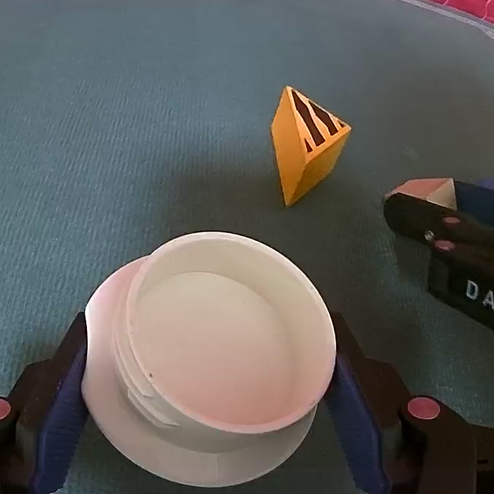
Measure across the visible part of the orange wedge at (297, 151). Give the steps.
Actual size: about 4.4 cm
Opposite edges: (280, 189), (319, 105)
Apparent size = sqrt((319 - 280)^2 + (189 - 105)^2) = 93 px
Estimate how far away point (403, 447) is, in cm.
6.8
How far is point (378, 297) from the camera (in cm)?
17.8
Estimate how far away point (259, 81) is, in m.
0.27
